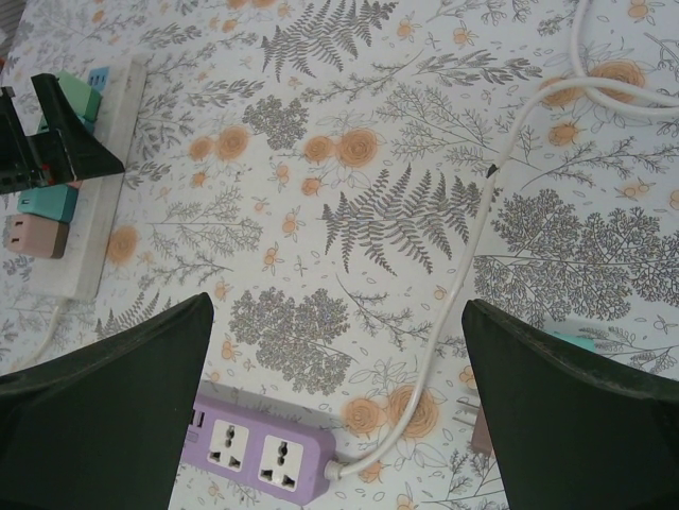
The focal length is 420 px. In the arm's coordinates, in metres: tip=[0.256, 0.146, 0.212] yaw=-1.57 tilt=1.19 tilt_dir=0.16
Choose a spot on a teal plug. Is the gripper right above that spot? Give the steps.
Teal plug: at (53, 202)
Going straight down, the gripper lands at: (427, 344)
Offset right in the picture ≈ -0.390 m
Offset up in the picture ≈ 0.156 m
Picture right, in the arm's axes = (cos(yaw), sin(yaw)) = (cos(-1.57), sin(-1.57)) = (0.001, -1.000)
Picture up, in the arm's axes = (-sin(yaw), cos(yaw)) = (1.000, 0.001)
Move = offset right · picture right + offset up · picture up = -0.390 · (0.001, -1.000) + 0.156 · (1.000, 0.001) = (0.156, 0.390) m
Goal = tip + move = (0.256, 0.146) + (0.156, 0.390) = (0.412, 0.536) m
Distance to move = √(0.156² + 0.390²) = 0.420 m
Lined up (within 0.02 m)? 0.420 ≥ 0.02, so no
